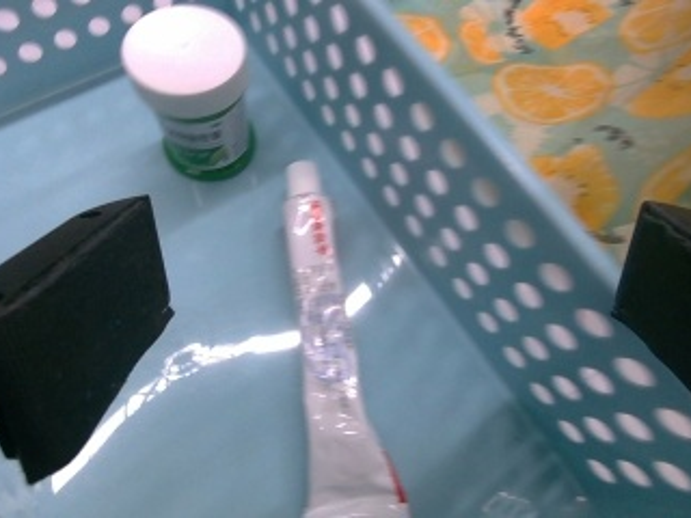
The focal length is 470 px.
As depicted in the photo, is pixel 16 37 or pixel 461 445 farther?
pixel 16 37

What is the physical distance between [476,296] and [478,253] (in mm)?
21

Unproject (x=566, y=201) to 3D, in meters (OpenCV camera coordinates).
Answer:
(0.084, -0.022, 0.174)

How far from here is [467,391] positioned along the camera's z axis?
0.178m

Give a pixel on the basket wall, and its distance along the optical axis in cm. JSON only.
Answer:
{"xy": [486, 268], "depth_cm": 15.0}

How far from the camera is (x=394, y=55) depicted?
13.7 cm

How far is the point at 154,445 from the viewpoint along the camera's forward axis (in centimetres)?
16.8

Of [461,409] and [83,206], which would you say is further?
[83,206]

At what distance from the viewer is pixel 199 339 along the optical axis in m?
0.180

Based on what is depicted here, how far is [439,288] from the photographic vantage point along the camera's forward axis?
7.33 inches

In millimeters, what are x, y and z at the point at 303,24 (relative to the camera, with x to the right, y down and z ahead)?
(-16, -88, 176)

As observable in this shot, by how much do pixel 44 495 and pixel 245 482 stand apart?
0.067 metres

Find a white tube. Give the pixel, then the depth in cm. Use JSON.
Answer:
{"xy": [322, 357], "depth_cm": 16.0}

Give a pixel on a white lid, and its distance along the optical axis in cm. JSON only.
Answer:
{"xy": [195, 89], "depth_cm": 15.5}

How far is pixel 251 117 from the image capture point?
8.55 inches

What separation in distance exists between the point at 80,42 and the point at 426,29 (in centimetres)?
16.1

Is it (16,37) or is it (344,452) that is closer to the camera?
(344,452)

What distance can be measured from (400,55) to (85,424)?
0.119 m

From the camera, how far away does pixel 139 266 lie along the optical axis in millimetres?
80

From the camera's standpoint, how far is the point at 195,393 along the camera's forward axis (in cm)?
17.4
